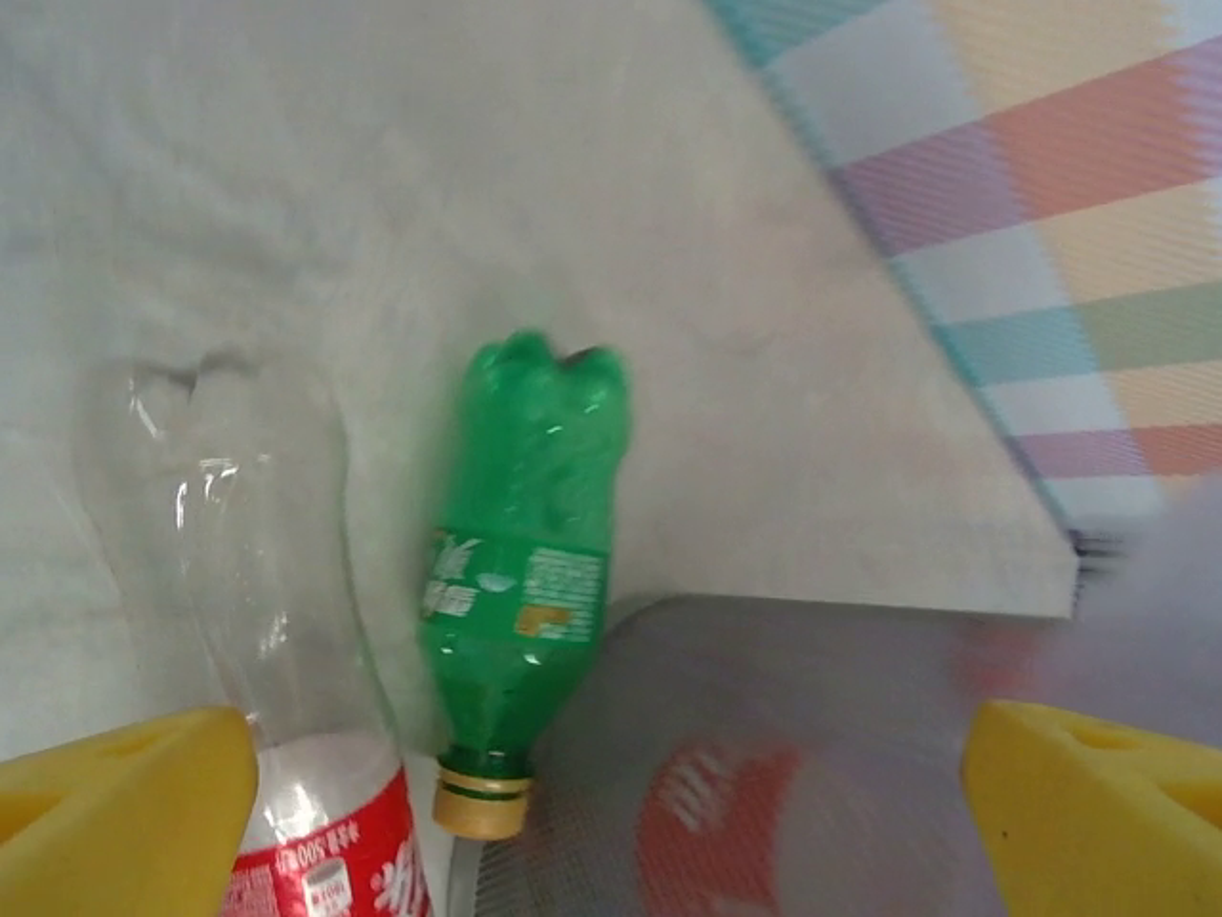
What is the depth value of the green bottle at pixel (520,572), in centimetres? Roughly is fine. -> 23 centimetres
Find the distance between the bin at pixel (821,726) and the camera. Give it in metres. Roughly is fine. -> 0.21 metres
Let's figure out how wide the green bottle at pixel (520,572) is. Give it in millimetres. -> 58 millimetres
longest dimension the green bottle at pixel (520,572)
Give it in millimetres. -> 158 millimetres
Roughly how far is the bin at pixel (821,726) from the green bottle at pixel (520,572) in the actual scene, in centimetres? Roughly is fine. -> 10 centimetres
